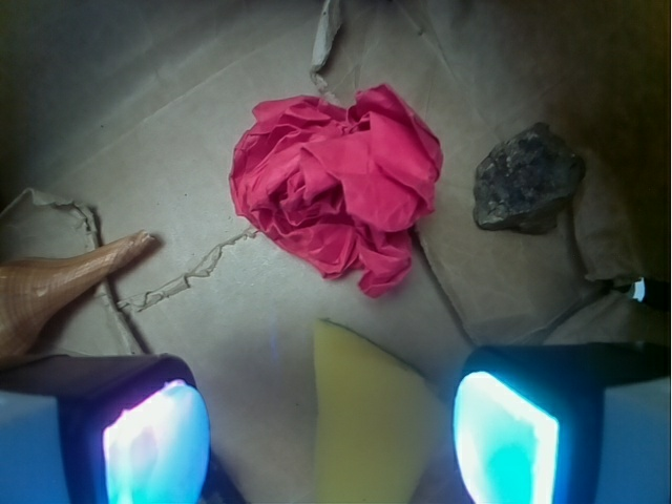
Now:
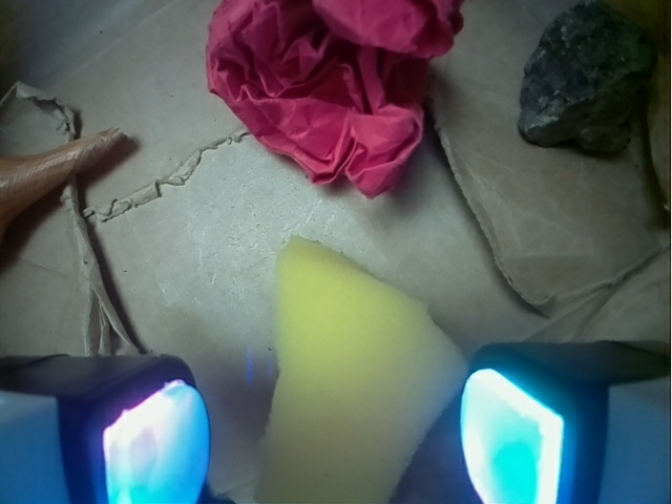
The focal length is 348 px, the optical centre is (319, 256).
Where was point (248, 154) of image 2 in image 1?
[262, 248]
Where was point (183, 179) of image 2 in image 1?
[208, 271]
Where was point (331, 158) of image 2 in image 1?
[338, 261]
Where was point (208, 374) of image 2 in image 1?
[248, 429]
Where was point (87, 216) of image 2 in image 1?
[121, 307]
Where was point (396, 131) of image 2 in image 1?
[396, 266]
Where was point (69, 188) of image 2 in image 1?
[103, 286]
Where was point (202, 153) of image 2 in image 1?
[222, 248]
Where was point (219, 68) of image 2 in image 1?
[253, 210]
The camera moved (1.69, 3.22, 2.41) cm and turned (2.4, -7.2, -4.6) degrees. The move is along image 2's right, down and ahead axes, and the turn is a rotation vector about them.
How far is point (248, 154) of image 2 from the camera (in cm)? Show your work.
Same point in image 1: (262, 248)
Lens distortion: small
Corrected for the turn = (262, 248) rotated by (-2.4, 7.2, 4.6) degrees = (306, 260)
Disparity in y = 260 - 154 = 106 px
Pixels from centre = 260 - 256 = 4 px
Depth = (focal length * move down - pixels from centre * move ahead) / disparity = (348 * 3.22 - 4 * 2.41) / 106 = (1120.56 - 9.64) / 106 = 1110.92 / 106 = 10.5 cm
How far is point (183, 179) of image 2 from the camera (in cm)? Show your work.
Same point in image 1: (208, 271)
Lens distortion: small
Corrected for the turn = (208, 271) rotated by (-2.4, 7.2, 4.6) degrees = (253, 278)
Disparity in y = 278 - 179 = 99 px
Pixels from centre = 278 - 256 = 22 px
Depth = (focal length * move down - pixels from centre * move ahead) / disparity = (348 * 3.22 - 22 * 2.41) / 99 = (1120.56 - 53.02) / 99 = 1067.54 / 99 = 10.8 cm
